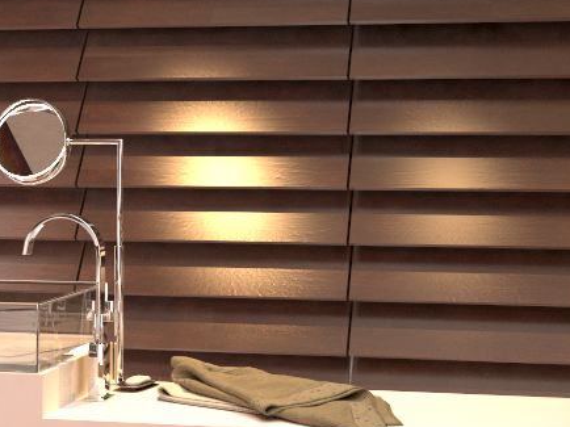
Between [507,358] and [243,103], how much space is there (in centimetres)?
126

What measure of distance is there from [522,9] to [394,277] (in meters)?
1.01

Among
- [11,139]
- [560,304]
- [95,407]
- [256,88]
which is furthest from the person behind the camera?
[256,88]

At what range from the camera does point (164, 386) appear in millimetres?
2283

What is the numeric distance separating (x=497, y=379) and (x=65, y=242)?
162 cm

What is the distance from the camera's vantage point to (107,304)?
2290 millimetres

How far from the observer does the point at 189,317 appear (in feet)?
13.7

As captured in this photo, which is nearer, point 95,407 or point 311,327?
point 95,407

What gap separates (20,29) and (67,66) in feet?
0.91

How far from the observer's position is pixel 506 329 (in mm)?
3942

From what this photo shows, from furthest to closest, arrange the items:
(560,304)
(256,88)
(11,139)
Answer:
1. (256,88)
2. (560,304)
3. (11,139)

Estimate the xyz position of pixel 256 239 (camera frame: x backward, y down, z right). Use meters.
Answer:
(-4.06, 0.09, -0.10)

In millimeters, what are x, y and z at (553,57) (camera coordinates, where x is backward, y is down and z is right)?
(-3839, -522, 899)

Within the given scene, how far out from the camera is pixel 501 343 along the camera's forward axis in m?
3.93

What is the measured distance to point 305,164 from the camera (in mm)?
4047

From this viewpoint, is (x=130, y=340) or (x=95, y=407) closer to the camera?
(x=95, y=407)

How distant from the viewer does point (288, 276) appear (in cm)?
408

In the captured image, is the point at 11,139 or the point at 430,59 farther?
the point at 430,59

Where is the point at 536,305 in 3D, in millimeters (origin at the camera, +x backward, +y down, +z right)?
(-3878, 304, 836)

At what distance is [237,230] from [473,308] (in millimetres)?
858

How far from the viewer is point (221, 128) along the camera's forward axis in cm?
407

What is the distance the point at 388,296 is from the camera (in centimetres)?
397

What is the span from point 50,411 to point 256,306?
2.00 meters
